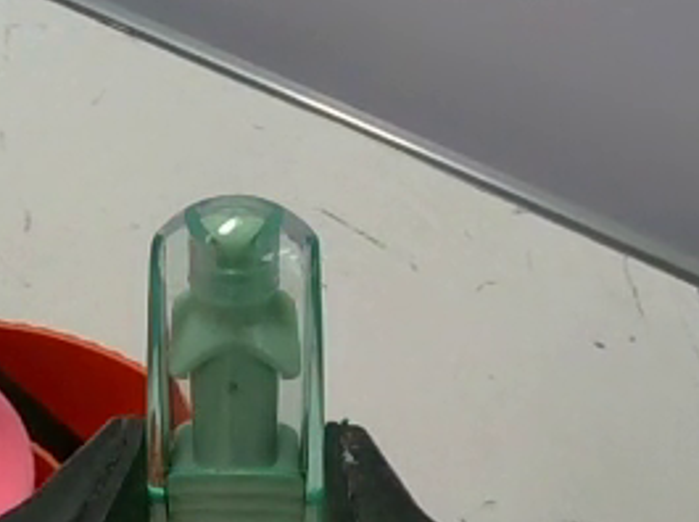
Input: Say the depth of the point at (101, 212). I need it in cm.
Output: 39.7 centimetres
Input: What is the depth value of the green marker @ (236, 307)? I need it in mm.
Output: 123 millimetres
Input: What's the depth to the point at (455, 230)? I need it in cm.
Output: 43.2 centimetres
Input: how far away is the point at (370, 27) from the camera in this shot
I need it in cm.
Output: 49.6 centimetres
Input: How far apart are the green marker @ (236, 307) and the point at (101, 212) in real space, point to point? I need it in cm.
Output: 28.7 centimetres
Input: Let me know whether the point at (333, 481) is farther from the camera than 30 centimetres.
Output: No
